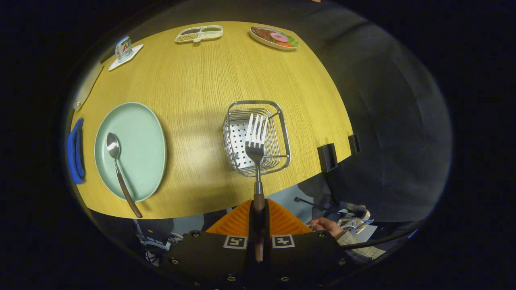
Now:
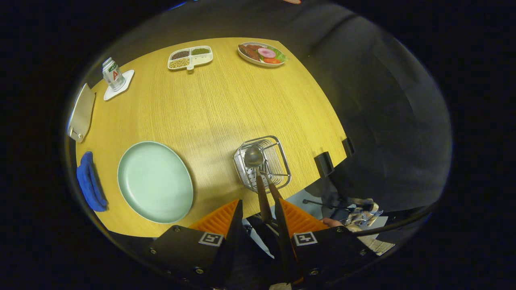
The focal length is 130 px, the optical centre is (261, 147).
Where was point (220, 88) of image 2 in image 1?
[224, 59]
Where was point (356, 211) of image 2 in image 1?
[347, 217]
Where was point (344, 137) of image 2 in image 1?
[351, 132]
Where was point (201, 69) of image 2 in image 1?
[208, 43]
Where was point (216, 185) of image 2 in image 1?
[196, 161]
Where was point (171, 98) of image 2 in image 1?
[170, 65]
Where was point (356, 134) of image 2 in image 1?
[362, 135]
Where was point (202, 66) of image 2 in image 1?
[210, 40]
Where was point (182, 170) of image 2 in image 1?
[158, 137]
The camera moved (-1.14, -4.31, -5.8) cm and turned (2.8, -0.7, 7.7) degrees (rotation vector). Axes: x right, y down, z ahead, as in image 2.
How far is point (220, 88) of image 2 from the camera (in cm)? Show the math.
Match in image 1: (224, 59)
Lens distortion: too large to triangulate
Estimated depth ≈ 33.3 cm
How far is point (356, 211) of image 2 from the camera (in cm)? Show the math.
Match in image 1: (347, 217)
Lens distortion: too large to triangulate
Estimated depth ≈ 87.9 cm
